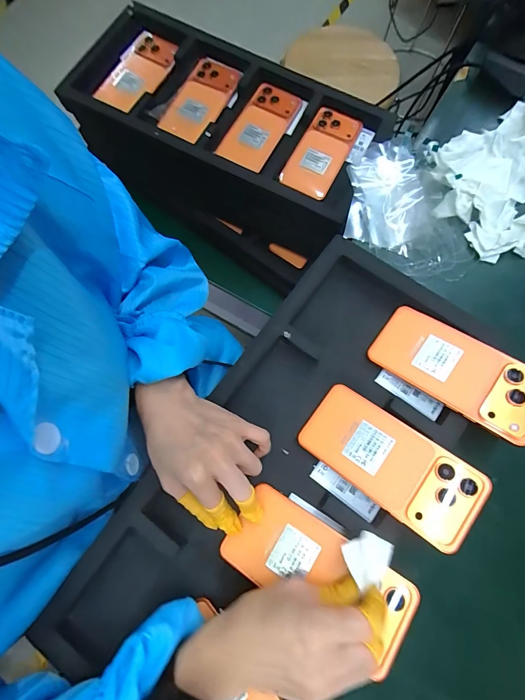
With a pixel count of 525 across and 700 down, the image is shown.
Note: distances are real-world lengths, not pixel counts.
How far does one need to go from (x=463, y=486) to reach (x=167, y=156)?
578 mm

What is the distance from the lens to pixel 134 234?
32.7 cm

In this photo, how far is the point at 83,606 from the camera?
0.311m

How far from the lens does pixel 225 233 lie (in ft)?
2.015

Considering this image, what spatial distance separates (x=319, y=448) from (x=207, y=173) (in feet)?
1.418

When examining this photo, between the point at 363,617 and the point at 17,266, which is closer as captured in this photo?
the point at 17,266

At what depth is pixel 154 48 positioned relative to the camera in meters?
0.548

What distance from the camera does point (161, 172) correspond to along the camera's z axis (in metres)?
0.560

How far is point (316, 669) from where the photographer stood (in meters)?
0.210

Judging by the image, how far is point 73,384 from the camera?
9.19 inches

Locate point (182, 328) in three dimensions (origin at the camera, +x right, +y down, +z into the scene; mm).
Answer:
(-75, -19, 321)

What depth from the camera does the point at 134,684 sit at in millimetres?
224

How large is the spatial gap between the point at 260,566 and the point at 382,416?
17.9cm

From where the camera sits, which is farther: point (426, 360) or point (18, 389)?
point (426, 360)

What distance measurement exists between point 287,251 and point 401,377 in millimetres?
350

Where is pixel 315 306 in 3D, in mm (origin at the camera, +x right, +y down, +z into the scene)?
(58, -46, 363)

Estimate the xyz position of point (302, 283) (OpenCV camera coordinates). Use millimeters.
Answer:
(44, -72, 368)

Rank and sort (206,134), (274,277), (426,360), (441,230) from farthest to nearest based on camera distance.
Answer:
(274,277)
(206,134)
(441,230)
(426,360)

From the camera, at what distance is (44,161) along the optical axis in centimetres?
16.7

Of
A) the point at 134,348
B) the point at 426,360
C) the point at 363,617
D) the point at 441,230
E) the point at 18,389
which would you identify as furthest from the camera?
the point at 441,230

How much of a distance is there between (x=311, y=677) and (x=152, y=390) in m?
0.241

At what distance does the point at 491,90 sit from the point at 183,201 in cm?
48.0
